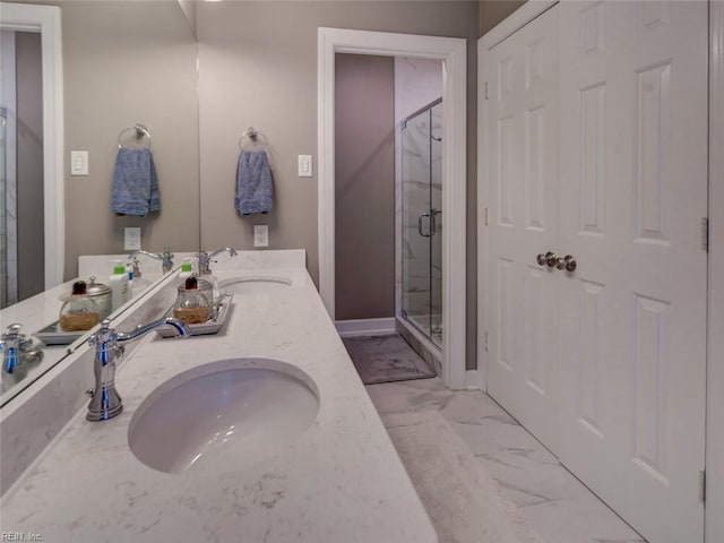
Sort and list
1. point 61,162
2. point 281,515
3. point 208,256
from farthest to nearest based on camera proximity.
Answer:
point 208,256
point 61,162
point 281,515

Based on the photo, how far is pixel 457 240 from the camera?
98.0 inches

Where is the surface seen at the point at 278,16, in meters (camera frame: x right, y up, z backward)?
(-0.42, 1.29, -2.22)

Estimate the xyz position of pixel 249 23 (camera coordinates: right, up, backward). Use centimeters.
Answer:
(-56, 124, -220)

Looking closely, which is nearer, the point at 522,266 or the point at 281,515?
the point at 281,515

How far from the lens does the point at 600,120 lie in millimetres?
1553

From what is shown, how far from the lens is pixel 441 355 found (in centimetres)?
277

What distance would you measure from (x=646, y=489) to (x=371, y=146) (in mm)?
3019

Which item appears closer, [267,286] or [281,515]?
[281,515]

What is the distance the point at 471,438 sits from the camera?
206 centimetres

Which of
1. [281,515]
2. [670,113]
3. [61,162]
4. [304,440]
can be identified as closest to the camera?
[281,515]

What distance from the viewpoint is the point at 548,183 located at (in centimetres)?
187

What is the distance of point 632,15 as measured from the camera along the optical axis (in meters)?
1.40

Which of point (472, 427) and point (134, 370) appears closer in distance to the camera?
point (134, 370)

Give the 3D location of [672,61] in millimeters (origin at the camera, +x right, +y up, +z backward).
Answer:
(895, 605, -1265)

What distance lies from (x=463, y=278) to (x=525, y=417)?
0.80 m

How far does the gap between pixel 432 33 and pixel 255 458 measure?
7.73 ft

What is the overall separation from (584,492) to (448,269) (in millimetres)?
1254

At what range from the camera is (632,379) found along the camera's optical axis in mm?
1437

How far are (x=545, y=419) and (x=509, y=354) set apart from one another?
38 centimetres

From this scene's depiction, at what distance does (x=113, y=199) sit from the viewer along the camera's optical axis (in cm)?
110

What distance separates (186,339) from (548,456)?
63.4 inches

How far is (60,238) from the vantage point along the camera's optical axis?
819 millimetres
